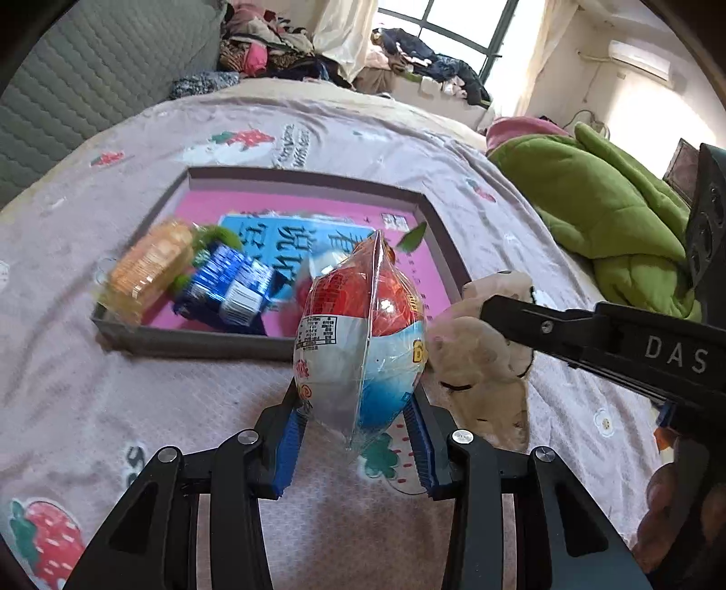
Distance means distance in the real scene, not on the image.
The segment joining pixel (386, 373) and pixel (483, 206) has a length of 446 millimetres.
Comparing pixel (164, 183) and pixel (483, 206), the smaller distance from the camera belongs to pixel (164, 183).
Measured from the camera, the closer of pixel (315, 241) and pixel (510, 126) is pixel (315, 241).
